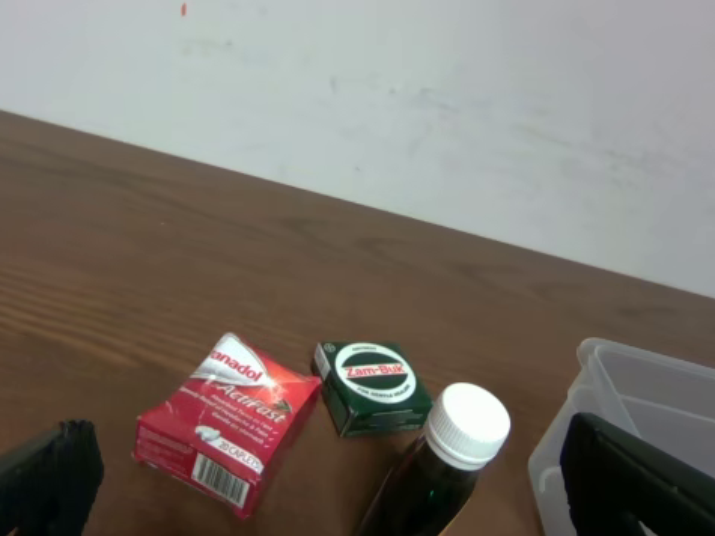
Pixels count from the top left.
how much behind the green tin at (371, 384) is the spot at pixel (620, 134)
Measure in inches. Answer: 10.6 inches
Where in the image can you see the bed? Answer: not in the image
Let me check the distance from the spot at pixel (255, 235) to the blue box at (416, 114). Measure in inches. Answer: not in view
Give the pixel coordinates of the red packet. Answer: (229, 423)
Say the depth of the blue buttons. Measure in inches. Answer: not in this picture
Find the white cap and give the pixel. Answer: (470, 423)
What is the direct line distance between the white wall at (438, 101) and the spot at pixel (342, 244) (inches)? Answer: 8.1 inches
